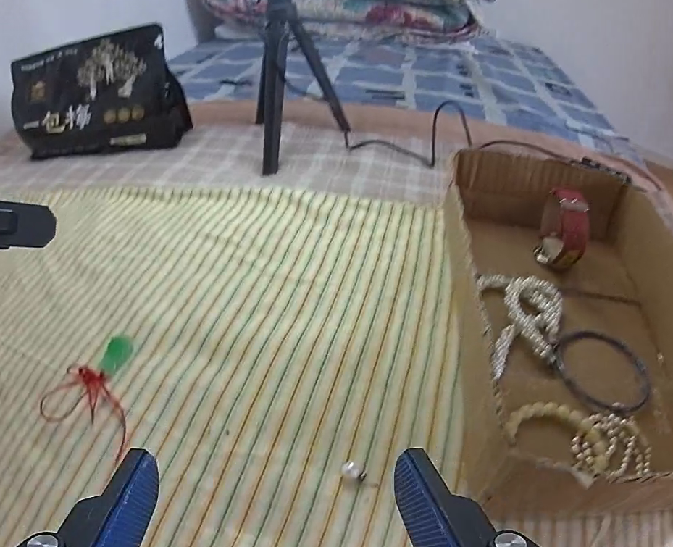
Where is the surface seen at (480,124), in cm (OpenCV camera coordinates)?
(19.2, -20.0, 54.7)

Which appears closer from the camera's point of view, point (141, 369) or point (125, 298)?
point (141, 369)

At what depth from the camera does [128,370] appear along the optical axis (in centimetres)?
23.6

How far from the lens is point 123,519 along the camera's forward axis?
7.6 cm

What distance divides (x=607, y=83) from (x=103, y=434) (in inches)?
71.22

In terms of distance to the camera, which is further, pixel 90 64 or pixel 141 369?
pixel 90 64

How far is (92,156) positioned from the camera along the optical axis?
48.4 cm

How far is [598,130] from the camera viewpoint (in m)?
0.665

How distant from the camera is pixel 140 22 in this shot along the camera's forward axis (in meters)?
0.856

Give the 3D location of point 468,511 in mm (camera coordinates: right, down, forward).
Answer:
(30, 49, 82)

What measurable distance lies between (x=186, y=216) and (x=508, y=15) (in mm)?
1490

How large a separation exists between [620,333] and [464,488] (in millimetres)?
169

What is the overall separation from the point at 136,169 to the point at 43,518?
1.211 feet

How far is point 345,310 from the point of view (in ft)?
0.909

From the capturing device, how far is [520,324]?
251 mm

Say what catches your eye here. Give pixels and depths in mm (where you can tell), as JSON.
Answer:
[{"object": "pearl necklace", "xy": [520, 311]}, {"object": "red-strap watch", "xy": [568, 224], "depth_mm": 272}, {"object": "small pearl earring", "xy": [353, 472], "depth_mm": 191}, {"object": "dark bangle", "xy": [603, 369]}]

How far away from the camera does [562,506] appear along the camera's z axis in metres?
0.157

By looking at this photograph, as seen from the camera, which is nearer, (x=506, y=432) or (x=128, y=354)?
(x=506, y=432)
